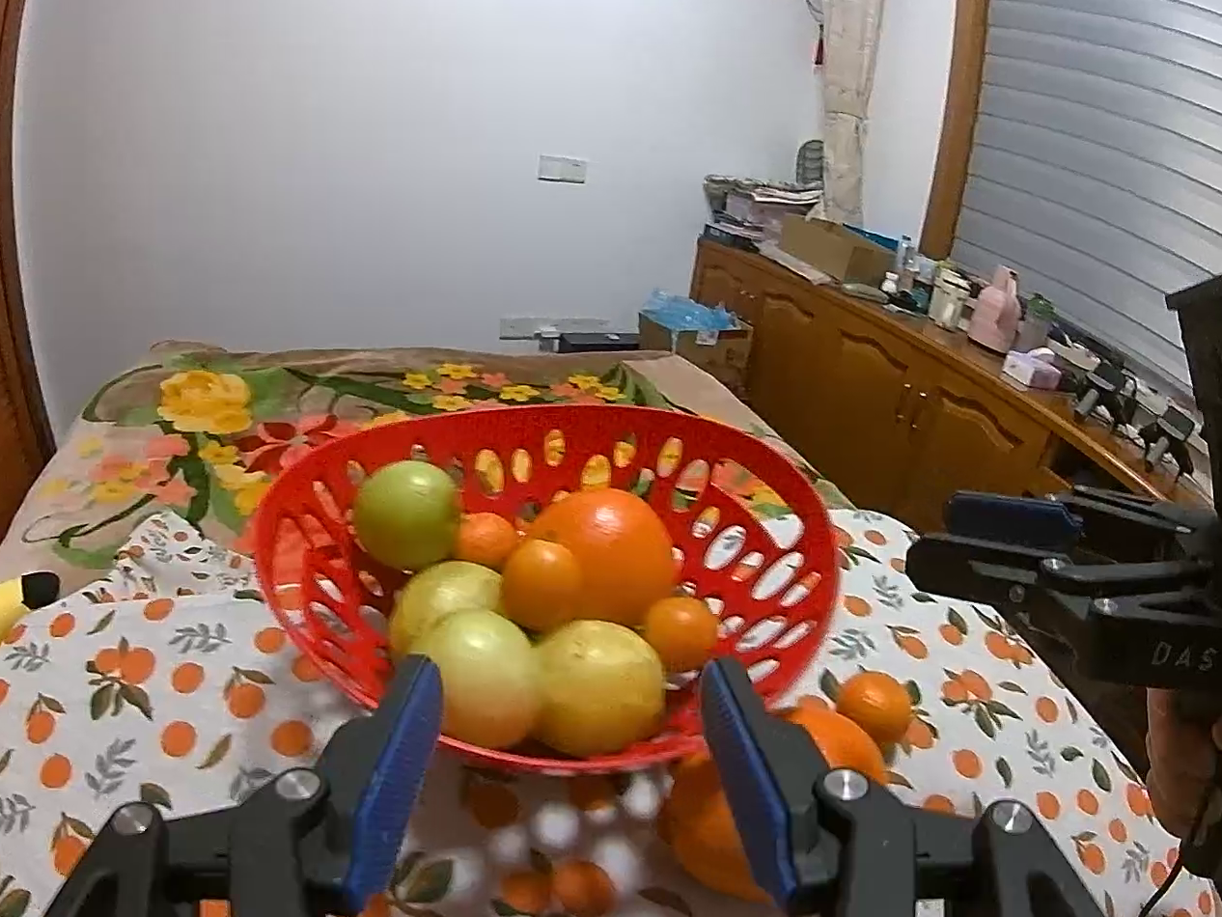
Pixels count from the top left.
(1) Scanning upward from the bottom edge of the image, which of the small mandarin near (873, 708) or the green apple do you hit last?
Solution: the green apple
(2) From the camera's view, which side of the green apple faces away from the small mandarin near (873, 708), left or right, so a sideways reach there won't hit the small mandarin near (873, 708)?
Solution: left
(3) If you rotated the image a half turn, which side of the small mandarin near (873, 708) would the green apple be on, right or left?
Solution: right
(4) A scan reads the image's pixels row by row starting from the bottom. Which does it reach first, the small mandarin near (873, 708) or the green apple?
Solution: the small mandarin
